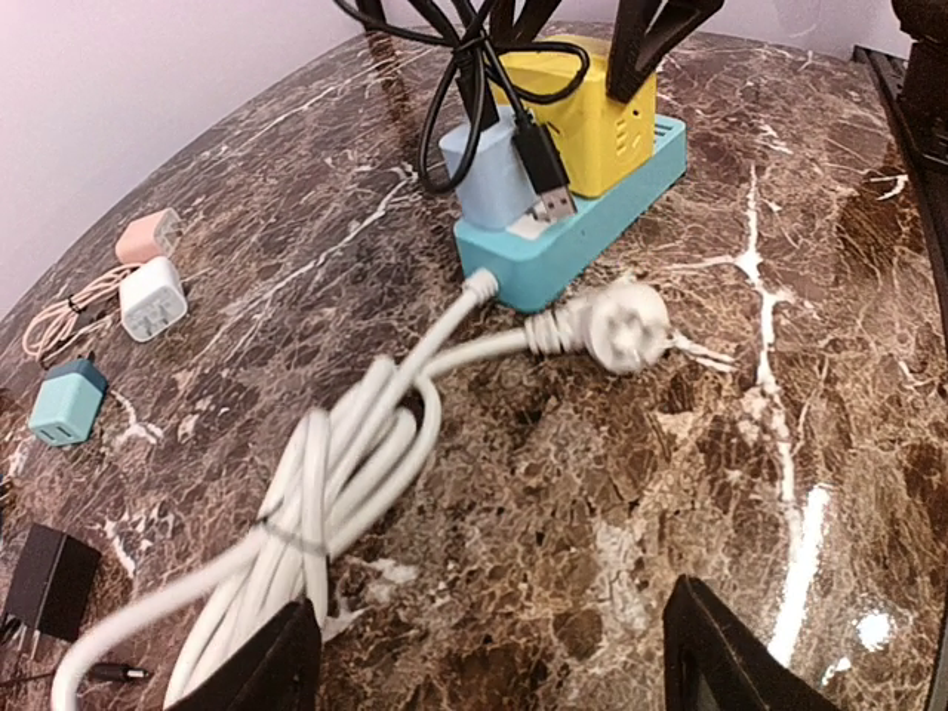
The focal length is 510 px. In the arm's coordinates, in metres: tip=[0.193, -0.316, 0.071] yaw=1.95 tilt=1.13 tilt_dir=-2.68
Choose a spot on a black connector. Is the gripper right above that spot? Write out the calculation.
Black connector: at (535, 144)
Spot straight below the gripper: (508, 659)
Offset right in the image ≈ 0.031 m
Offset up in the image ≈ 0.173 m
Image right, in the arm's axes = (cos(yaw), sin(yaw)) = (cos(1.95), sin(1.95)) = (-0.370, 0.929)
Image up, in the arm's axes = (-sin(yaw), cos(yaw)) = (-0.929, -0.370)
Move = offset right × image right + offset up × image up = 0.031 × (-0.370, 0.929) + 0.173 × (-0.929, -0.370) = (-0.172, -0.035) m
Target = tip + move = (0.193, -0.316) + (-0.172, -0.035) = (0.021, -0.351) m
Distance to move = √((-0.172)² + (-0.035)²) = 0.176 m
Lined up (within 0.02 m)? 0.176 ≥ 0.02, so no
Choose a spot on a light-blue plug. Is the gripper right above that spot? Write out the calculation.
Light-blue plug: at (74, 388)
Spot straight below the gripper: (508, 659)
Offset right in the image ≈ -0.234 m
Offset up in the image ≈ 0.119 m
Image right, in the arm's axes = (cos(yaw), sin(yaw)) = (cos(1.95), sin(1.95)) = (-0.370, 0.929)
Image up, in the arm's axes = (-sin(yaw), cos(yaw)) = (-0.929, -0.370)
Move = offset right × image right + offset up × image up = -0.234 × (-0.370, 0.929) + 0.119 × (-0.929, -0.370) = (-0.024, -0.261) m
Target = tip + move = (0.193, -0.316) + (-0.024, -0.261) = (0.169, -0.577) m
Distance to move = √((-0.024)² + (-0.261)²) = 0.262 m
Lined up (within 0.02 m)? 0.262 ≥ 0.02, so no
